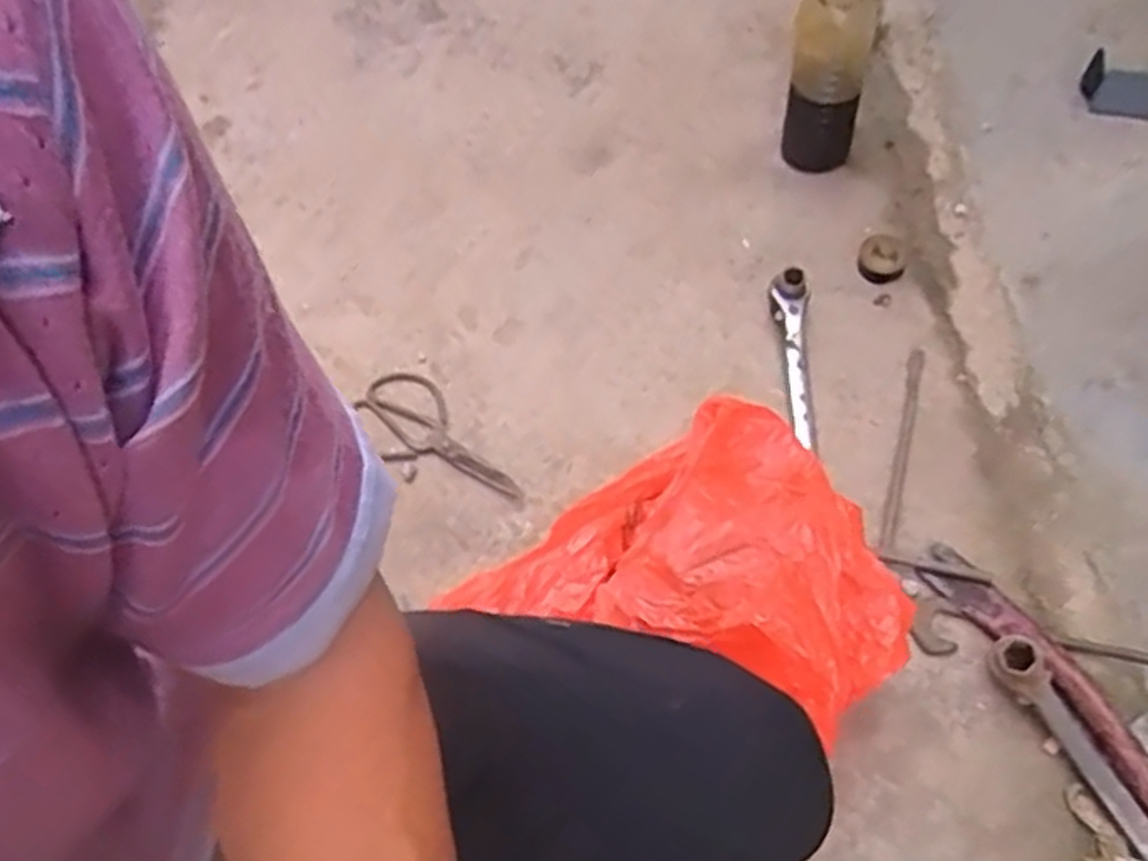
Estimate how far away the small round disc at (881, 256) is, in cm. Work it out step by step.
Edge pixels: (881, 232), (881, 285)
True size ≈ 5.4 cm
Size in pixels = 285 - 232 = 53 px
Focal length ≈ 970 px
Distance = focal length × true size / size in pixels = 970 × 5.4 / 53 = 98.8 cm
